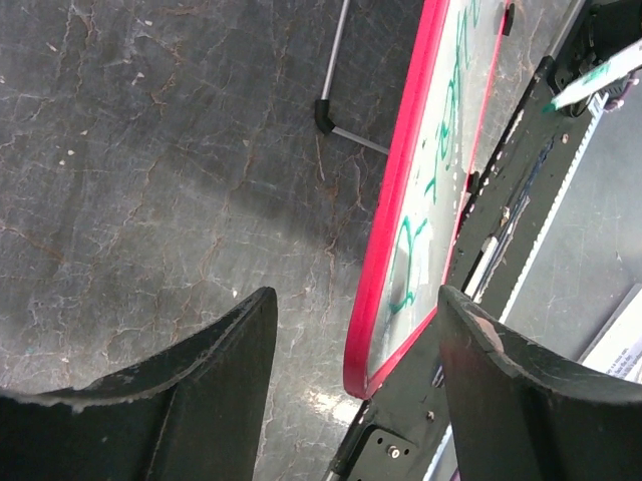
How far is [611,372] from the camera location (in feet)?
1.857

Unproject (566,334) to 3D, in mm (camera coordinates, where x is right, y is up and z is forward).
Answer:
(324, -124, 542)

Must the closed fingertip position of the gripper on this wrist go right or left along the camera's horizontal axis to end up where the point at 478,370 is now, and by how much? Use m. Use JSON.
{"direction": "right", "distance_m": 0.022}

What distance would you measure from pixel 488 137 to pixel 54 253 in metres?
0.379

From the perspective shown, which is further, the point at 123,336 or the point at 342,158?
the point at 342,158

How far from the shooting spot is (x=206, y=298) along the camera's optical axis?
308 mm

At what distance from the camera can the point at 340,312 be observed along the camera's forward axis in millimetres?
364

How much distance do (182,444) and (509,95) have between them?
46.3 centimetres

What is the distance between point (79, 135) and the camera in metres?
0.261

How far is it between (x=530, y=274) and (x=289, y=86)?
352 mm

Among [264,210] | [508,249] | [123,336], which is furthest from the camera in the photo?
[508,249]

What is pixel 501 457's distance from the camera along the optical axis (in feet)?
0.255

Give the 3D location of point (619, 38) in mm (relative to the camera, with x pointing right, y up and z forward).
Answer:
(328, 222, 444)

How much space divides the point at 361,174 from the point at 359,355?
25.6cm

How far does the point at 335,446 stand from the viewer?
380 millimetres

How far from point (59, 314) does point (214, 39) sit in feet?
0.638

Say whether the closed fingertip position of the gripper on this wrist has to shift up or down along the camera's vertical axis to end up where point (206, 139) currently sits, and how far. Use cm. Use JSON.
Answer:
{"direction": "up", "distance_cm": 8.6}

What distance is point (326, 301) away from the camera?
0.356 metres

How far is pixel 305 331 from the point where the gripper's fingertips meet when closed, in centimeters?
21.0

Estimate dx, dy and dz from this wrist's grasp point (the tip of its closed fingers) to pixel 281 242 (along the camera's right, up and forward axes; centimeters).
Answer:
(-4.1, 1.8, 18.1)

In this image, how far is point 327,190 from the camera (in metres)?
0.344

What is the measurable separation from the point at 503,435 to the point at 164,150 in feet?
0.859

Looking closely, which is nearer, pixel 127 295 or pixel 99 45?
pixel 99 45

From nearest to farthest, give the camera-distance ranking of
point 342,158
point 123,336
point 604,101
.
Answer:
point 123,336
point 342,158
point 604,101

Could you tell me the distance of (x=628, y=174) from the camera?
22.80 inches

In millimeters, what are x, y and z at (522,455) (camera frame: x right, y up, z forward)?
(33, -35, 67)

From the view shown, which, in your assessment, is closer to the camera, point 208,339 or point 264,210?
point 208,339
